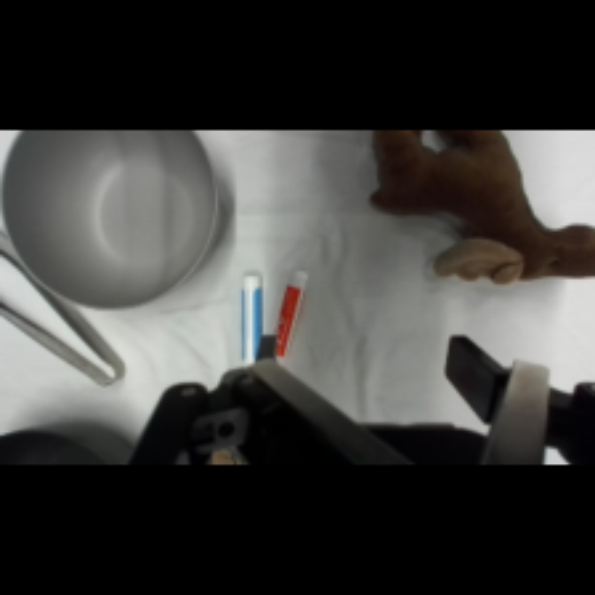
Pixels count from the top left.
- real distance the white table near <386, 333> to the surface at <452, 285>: 7.9 cm
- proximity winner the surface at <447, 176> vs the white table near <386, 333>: The surface at <447, 176>
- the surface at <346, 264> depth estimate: 31.3 cm
